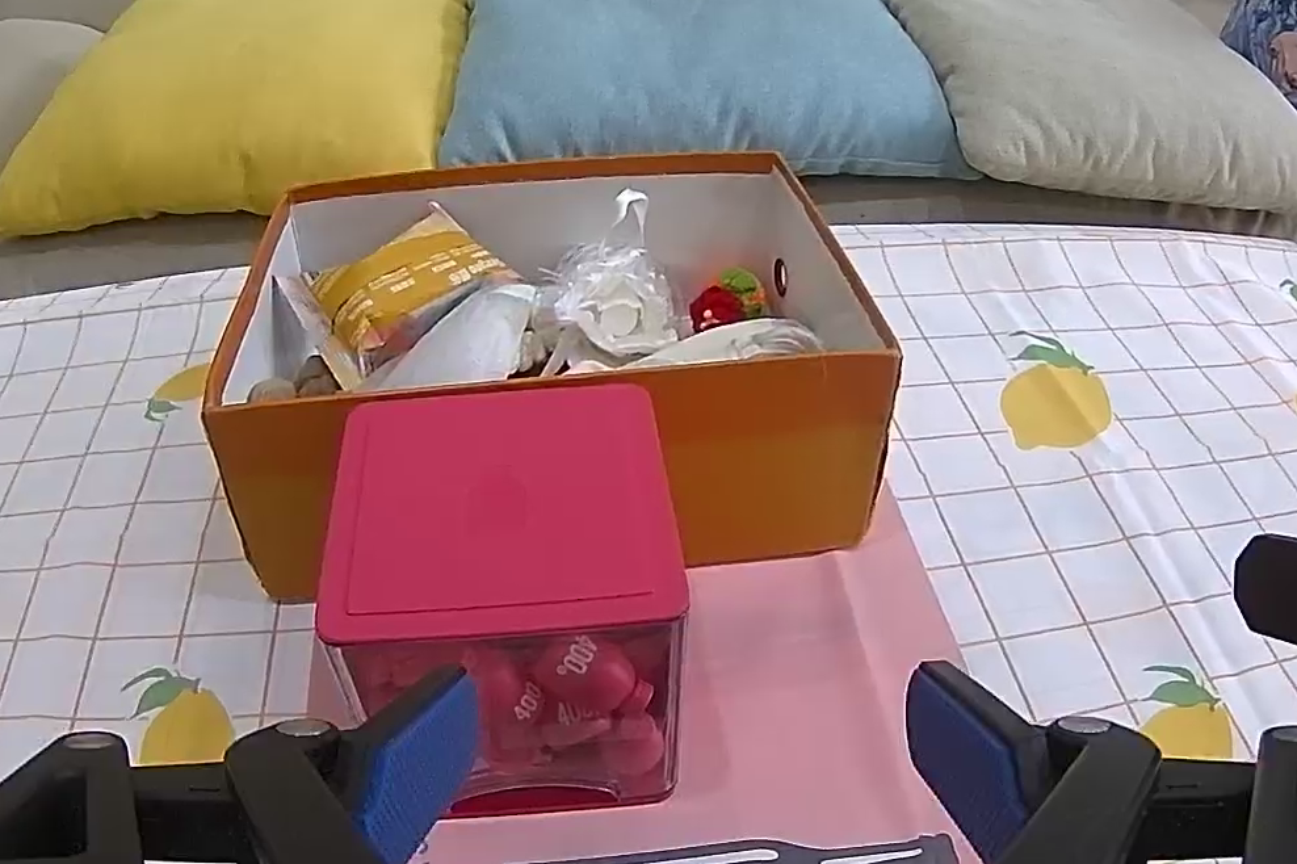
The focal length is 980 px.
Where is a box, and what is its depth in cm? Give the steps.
Location: (502, 528)
Edges: (318, 599), (687, 599)
Size in the image = 687 - 318 = 369 px
True size ≈ 11.7 cm
Distance from the camera = focal length · true size / size in the image = 980 · 11.7 / 369 = 31.1 cm
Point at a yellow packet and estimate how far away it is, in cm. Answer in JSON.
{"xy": [377, 303], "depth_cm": 46.4}
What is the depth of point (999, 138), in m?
0.73
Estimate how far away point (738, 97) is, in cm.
72.0
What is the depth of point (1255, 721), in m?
0.39
